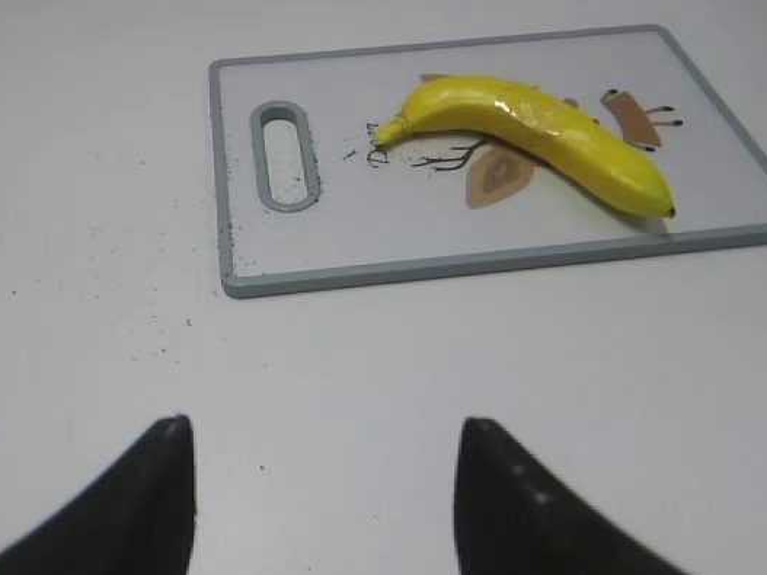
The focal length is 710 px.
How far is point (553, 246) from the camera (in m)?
0.428
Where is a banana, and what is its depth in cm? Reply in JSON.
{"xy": [514, 112], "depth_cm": 45.7}
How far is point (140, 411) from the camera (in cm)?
37.7
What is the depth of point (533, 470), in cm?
9.7
